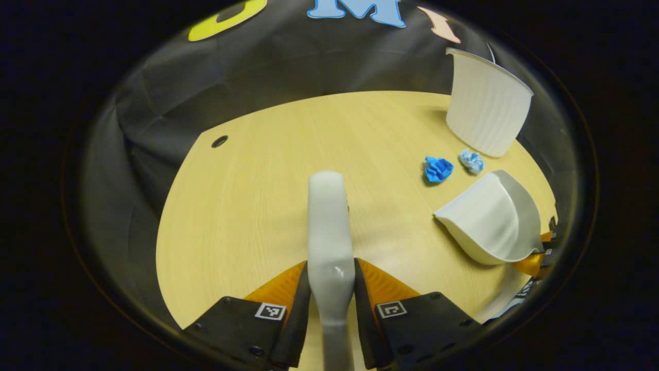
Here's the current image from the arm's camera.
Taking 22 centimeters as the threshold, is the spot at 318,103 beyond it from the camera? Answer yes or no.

yes

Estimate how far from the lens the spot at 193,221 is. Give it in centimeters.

23.4

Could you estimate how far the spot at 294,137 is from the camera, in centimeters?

33.7

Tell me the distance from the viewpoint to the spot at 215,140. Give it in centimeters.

39.4

